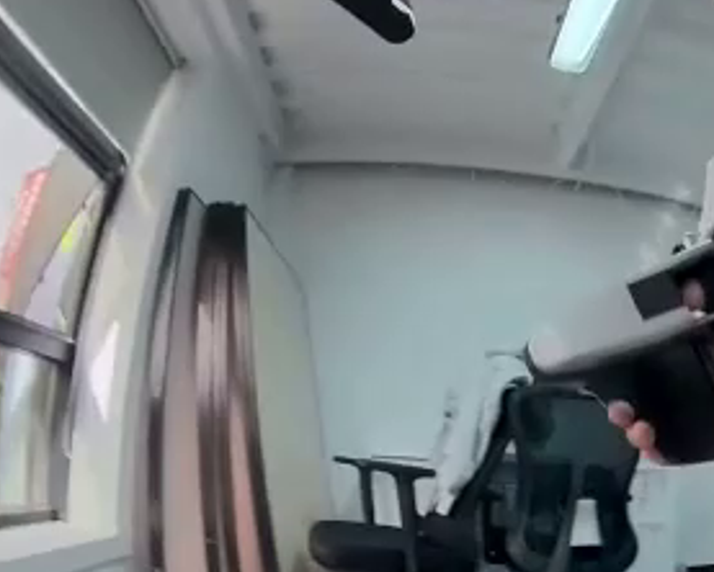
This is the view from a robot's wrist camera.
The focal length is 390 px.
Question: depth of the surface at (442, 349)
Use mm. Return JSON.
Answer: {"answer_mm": 2407}

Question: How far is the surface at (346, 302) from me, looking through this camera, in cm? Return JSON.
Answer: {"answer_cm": 254.4}

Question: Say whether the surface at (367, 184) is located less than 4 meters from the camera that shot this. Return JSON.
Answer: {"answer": true}

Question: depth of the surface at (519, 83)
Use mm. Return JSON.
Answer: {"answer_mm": 2678}

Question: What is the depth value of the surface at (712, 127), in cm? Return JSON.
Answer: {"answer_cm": 246.2}

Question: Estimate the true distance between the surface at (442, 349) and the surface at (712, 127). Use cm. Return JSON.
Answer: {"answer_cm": 286.3}

